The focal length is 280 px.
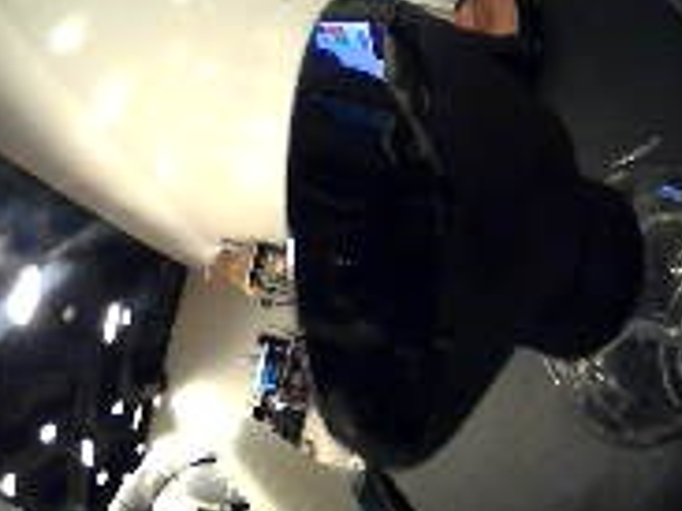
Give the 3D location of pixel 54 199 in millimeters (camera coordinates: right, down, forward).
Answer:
(-3390, -721, 2244)

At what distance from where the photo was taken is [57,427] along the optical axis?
2.260 metres

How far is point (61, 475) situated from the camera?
212.6cm

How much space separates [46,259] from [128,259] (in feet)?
5.329

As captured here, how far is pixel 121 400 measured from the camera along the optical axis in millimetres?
3771

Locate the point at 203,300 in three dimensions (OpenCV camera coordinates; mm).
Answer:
(-2967, 995, 5622)

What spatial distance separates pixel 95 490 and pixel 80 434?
1.551 m

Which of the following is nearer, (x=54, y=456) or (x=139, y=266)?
(x=54, y=456)

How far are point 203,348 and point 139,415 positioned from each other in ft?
6.660

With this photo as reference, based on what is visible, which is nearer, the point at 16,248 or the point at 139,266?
the point at 16,248

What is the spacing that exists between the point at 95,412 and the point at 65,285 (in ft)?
7.676

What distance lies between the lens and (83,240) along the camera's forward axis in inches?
111.37

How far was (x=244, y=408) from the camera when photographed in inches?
194.84

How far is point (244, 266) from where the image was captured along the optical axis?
2.612 m

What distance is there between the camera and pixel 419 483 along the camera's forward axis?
30.6 centimetres

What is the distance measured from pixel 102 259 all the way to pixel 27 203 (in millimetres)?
1515

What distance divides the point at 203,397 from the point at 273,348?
6.470 feet

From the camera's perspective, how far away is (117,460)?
349.7cm

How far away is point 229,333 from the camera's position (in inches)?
213.75

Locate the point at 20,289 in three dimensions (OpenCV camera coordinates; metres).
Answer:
(-3.264, 0.356, 1.704)
